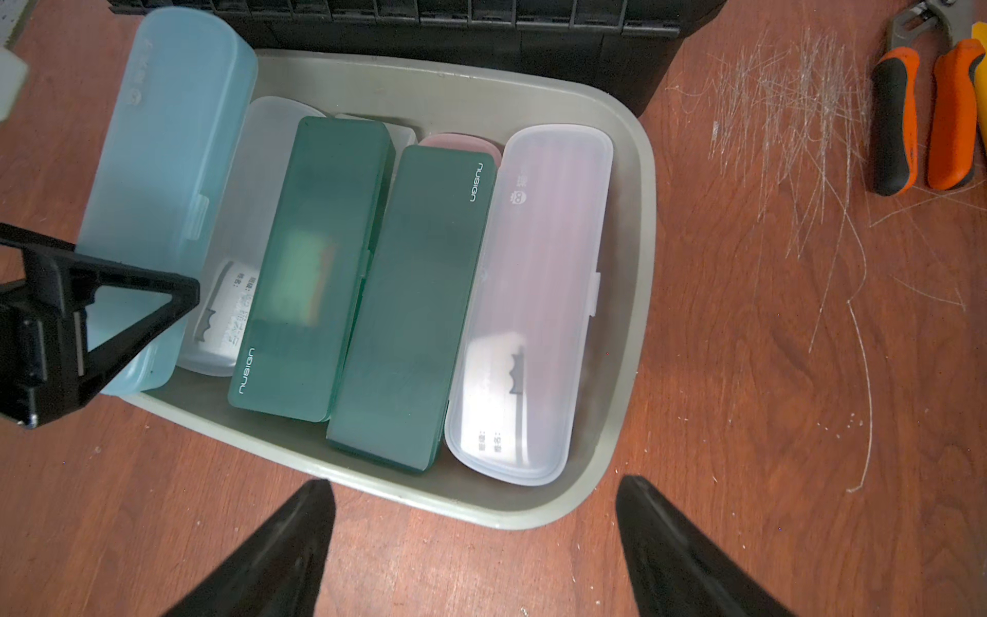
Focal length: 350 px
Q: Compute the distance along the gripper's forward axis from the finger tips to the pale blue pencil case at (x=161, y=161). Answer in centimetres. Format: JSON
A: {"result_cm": 14.8}
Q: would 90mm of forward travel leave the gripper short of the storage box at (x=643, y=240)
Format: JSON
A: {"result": true}
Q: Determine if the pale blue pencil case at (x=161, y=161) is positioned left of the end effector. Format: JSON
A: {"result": true}
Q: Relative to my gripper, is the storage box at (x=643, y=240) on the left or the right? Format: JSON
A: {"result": "right"}
